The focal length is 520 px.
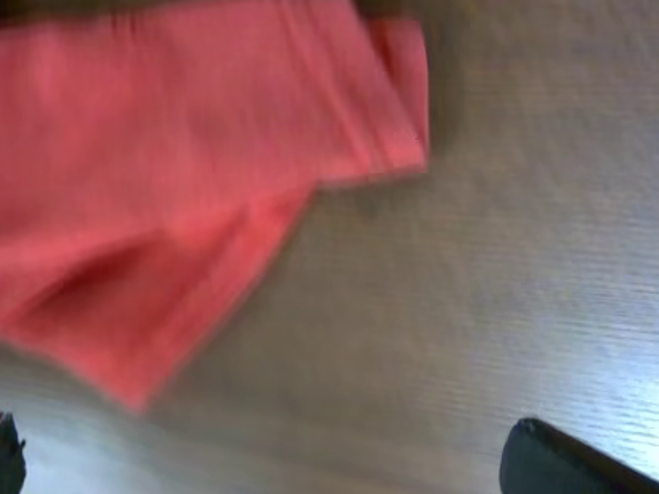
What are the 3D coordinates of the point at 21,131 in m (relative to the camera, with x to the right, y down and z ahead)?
(-0.090, -0.034, 0.140)

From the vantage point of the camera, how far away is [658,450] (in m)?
0.149

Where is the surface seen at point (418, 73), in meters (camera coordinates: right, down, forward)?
(0.021, -0.042, 0.129)

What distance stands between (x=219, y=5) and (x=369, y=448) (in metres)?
0.140

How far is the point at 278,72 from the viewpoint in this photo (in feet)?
0.437

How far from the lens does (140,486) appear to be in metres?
0.202

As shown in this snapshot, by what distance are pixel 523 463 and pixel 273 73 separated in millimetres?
103

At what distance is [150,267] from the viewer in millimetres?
164

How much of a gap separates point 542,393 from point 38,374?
182 millimetres

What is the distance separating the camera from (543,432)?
0.293 ft

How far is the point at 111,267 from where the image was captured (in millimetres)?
165

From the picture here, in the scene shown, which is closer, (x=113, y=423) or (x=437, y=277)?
(x=437, y=277)

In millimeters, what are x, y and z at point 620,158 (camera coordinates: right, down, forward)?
(66, -21, 129)

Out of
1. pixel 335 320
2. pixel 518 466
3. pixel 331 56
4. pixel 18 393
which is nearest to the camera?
pixel 518 466

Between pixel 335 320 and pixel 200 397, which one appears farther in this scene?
pixel 200 397

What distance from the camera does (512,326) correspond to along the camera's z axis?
0.147m

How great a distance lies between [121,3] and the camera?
141 mm

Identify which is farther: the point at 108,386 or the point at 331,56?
the point at 108,386

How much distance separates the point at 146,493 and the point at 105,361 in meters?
0.068

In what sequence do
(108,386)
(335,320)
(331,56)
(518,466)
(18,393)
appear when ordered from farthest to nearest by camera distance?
(18,393) → (108,386) → (335,320) → (331,56) → (518,466)

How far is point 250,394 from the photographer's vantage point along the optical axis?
17.4 centimetres

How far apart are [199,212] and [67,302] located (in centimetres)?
6.5
